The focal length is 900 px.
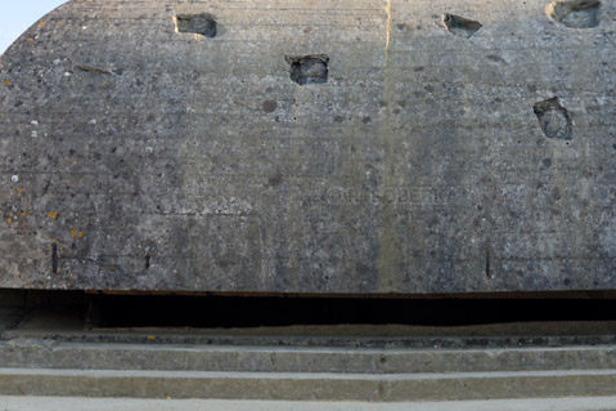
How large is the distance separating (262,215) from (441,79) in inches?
56.9

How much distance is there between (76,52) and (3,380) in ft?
7.04

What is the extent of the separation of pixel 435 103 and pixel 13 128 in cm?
263

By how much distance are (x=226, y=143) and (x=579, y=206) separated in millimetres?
2189

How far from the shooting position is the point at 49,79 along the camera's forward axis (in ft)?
19.5

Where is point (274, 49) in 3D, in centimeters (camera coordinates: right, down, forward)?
(-22, -103, 597)

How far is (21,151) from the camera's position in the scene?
5721 mm

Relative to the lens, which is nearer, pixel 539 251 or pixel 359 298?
pixel 539 251

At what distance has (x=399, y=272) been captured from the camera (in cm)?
536

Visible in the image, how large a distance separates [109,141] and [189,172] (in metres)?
0.54

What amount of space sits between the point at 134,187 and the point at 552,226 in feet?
8.32

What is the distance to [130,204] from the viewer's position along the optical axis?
219 inches

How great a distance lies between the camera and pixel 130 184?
18.3 ft

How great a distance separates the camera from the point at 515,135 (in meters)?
5.51

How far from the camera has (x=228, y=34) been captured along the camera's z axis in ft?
20.0

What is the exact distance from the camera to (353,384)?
198 inches

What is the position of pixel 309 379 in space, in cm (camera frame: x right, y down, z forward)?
(1, 97, 508)

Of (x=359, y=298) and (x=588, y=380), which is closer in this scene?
(x=588, y=380)

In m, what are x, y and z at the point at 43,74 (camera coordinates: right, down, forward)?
(-1.69, -0.85, 5.98)

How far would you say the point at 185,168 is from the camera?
5584mm
